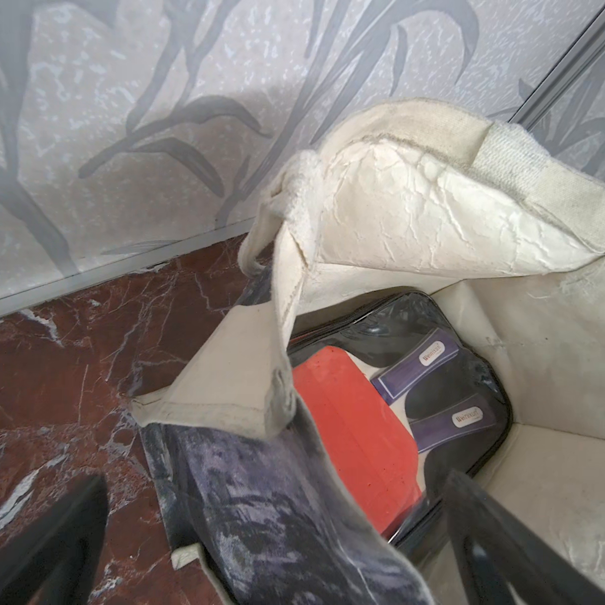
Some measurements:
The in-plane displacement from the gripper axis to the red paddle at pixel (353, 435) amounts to 6.8 centimeters to the right and 14.0 centimeters down.
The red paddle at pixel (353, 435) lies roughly 21.6 centimeters from the fingertips.
